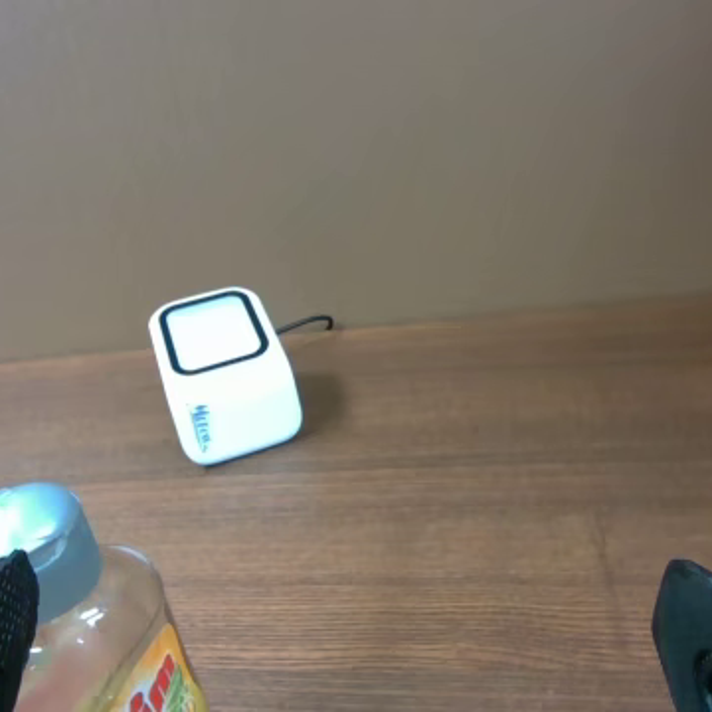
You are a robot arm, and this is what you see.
Question: The silver cap right of the gripper? Return a boolean.
Answer: False

Question: By how much should the gripper move forward to bring its tips level with the silver cap? (in cm)
Answer: About 5.7 cm.

Question: how much the gripper must go left-right, up-down and front-back for touching the bottle? (in cm)
Answer: 6.3 cm left / 7.4 cm down / 4.7 cm forward.

